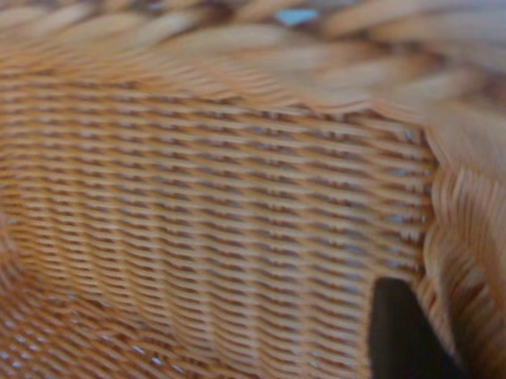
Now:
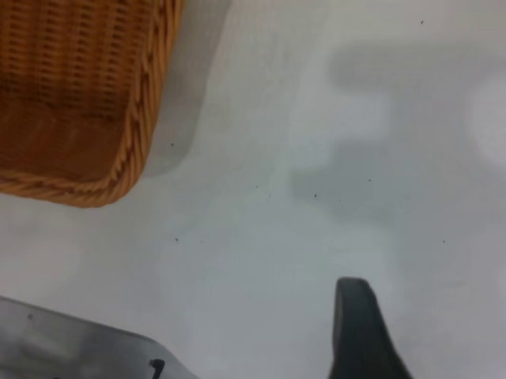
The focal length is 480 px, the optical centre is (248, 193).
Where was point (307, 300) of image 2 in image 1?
out of view
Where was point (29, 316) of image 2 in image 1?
out of view
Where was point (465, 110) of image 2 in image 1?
out of view
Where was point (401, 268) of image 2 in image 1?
out of view
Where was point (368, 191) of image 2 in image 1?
out of view
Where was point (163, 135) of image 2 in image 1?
out of view
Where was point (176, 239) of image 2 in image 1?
out of view
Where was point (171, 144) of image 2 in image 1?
out of view
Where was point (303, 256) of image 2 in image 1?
out of view
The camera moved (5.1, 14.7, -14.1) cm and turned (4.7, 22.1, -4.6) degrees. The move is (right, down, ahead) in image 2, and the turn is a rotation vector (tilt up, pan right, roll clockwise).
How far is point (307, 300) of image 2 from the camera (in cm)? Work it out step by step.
Match in image 1: out of view, so can't triangulate
Estimated depth ≈ 35.8 cm
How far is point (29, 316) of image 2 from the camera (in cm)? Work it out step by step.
Match in image 1: out of view, so can't triangulate
Estimated depth ≈ 39.4 cm
